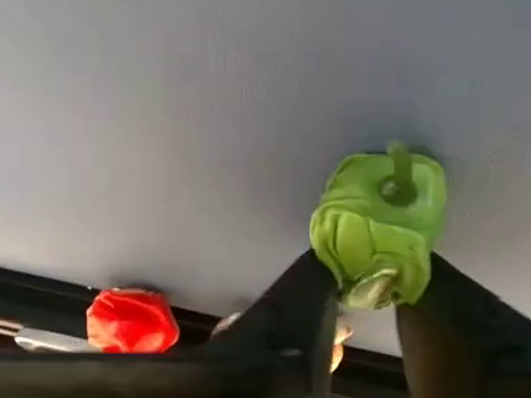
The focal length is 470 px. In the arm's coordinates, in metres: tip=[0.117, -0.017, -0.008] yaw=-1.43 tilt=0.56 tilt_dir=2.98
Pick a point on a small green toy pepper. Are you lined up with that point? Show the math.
Small green toy pepper: pixel (381, 220)
Going straight down, the gripper lands at: (371, 239)
Error right in the image ≈ 0.002 m
Error up in the image ≈ 0.026 m
Image right, in the arm's axes = (cos(yaw), sin(yaw)) = (cos(-1.43), sin(-1.43)) = (0.140, -0.990)
Image up, in the arm's axes = (-sin(yaw), cos(yaw)) = (0.990, 0.140)
Move = error right × image right + error up × image up = 0.002 × (0.140, -0.990) + 0.026 × (0.990, 0.140) = (0.026, 0.002) m
New position = tip + move = (0.117, -0.017) + (0.026, 0.002) = (0.143, -0.015) m
Length of the move = √(0.026² + 0.002²) = 0.026 m
Lined up (within 0.02 m)? 0.026 ≥ 0.02, so no
